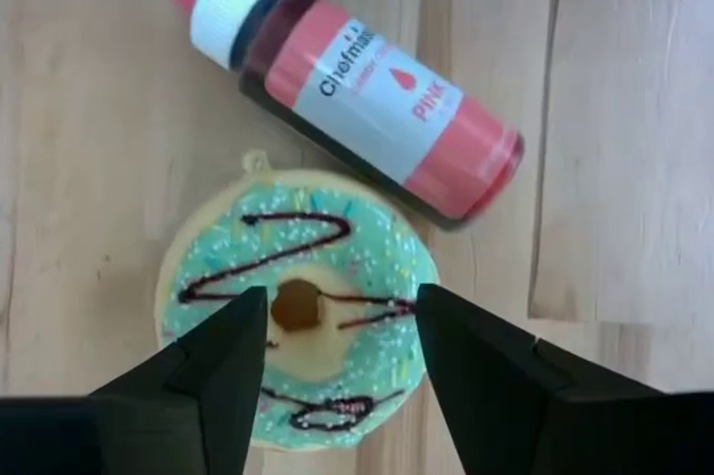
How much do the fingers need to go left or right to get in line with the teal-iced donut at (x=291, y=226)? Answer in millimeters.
16 millimeters to the left
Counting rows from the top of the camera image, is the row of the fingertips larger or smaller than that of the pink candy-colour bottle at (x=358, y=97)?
Larger
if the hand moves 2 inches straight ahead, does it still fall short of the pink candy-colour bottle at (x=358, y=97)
No
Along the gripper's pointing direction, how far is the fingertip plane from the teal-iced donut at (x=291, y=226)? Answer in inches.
Roughly 0.5 inches
